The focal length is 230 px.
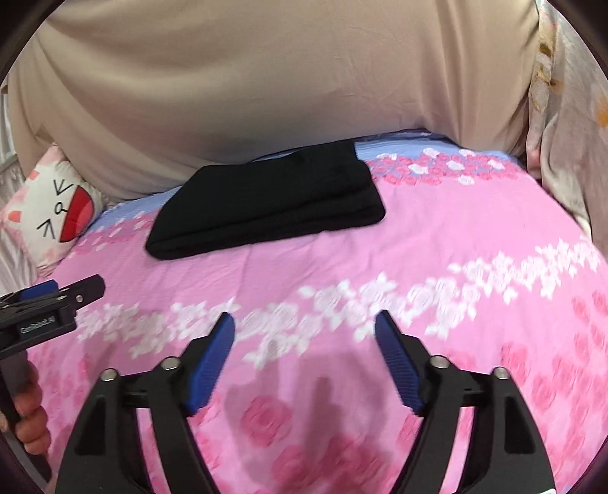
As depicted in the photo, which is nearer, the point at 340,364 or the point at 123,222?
the point at 340,364

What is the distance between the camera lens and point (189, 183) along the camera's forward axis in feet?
1.161

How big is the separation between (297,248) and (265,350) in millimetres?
119

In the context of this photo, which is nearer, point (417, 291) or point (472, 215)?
point (417, 291)

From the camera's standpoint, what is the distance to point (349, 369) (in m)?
0.148

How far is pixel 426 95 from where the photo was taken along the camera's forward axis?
32.8 centimetres

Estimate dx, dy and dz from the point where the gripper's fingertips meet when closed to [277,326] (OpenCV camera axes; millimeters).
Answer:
(-23, 21, 55)

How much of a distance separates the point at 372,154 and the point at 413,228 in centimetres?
23.2

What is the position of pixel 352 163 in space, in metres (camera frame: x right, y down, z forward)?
(0.056, -0.108, 0.263)

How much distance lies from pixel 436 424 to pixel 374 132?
48.9cm

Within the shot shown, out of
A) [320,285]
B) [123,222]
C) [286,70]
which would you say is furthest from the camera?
[123,222]

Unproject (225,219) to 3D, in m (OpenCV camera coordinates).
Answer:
(-0.089, -0.040, 0.250)

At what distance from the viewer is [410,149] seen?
0.404m

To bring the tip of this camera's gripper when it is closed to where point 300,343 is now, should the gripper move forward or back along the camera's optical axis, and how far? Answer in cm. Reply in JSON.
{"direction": "forward", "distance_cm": 4.1}

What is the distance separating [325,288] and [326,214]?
0.280ft

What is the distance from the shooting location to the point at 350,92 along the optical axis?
0.326 meters

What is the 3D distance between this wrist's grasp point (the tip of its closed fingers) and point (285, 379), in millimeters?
58

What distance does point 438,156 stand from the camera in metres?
0.376

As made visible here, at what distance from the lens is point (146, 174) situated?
46.7 centimetres

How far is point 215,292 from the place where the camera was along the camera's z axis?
0.226 metres

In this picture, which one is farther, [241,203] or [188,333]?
[241,203]

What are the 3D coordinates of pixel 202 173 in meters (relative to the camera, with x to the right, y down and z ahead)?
(-0.182, -0.144, 0.375)

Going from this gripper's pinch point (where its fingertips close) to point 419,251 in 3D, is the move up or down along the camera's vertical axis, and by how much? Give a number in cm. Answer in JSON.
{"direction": "up", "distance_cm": 4.0}

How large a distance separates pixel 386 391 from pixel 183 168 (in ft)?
1.840

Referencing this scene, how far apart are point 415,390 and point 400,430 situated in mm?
80

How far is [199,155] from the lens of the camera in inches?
17.29

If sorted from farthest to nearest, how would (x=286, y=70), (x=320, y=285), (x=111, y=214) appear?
1. (x=111, y=214)
2. (x=286, y=70)
3. (x=320, y=285)
